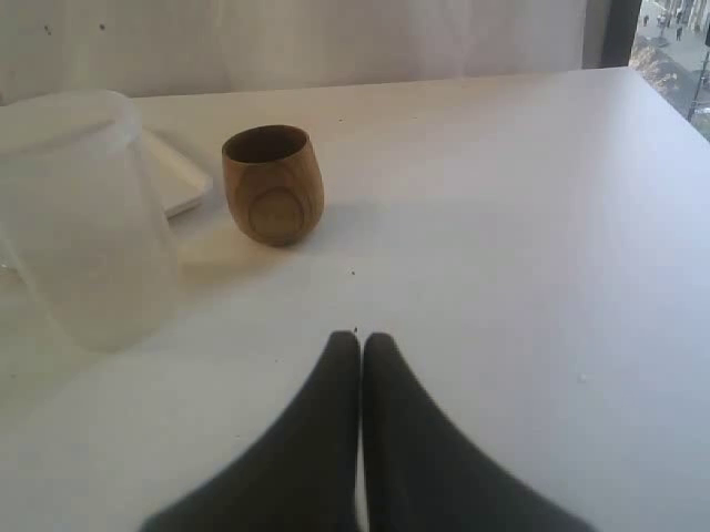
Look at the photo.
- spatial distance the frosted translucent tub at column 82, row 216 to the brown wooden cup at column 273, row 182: 143 millimetres.
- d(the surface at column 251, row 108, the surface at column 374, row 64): 182 millimetres.
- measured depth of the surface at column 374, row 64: 765 millimetres.
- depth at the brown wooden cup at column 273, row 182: 420 millimetres.
